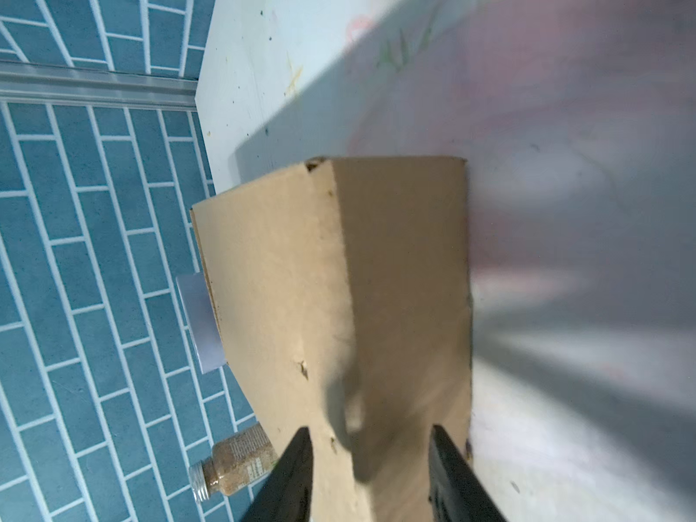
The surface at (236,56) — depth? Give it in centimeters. 26.5 centimeters
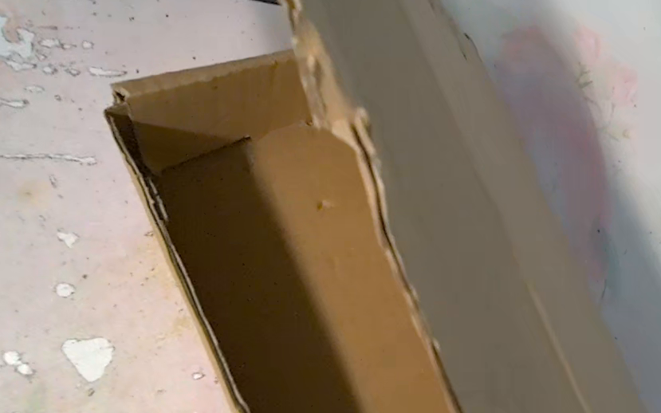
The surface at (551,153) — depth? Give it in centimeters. 33.0 centimeters
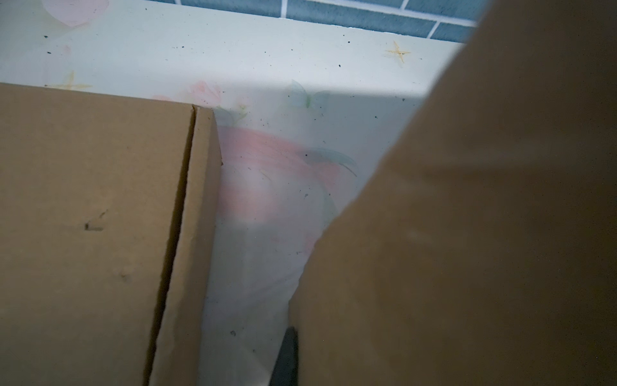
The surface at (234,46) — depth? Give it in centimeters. 22.1 centimeters
